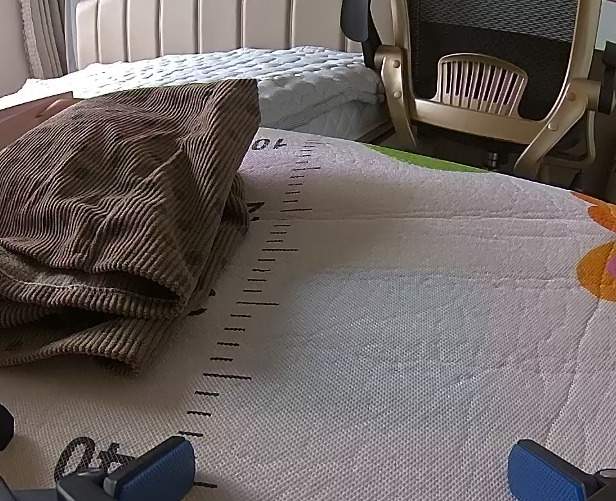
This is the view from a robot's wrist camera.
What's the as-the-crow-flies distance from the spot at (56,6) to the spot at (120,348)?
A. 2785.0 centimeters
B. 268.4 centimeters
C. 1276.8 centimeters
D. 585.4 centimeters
B

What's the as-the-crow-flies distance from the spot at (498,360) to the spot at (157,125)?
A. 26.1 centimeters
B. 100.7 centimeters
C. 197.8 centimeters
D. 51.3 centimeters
A

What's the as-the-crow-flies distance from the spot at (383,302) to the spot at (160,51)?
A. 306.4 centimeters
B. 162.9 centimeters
B

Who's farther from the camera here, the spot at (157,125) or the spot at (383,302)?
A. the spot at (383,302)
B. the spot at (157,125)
B

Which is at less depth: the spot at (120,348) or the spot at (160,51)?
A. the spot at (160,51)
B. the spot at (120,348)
B

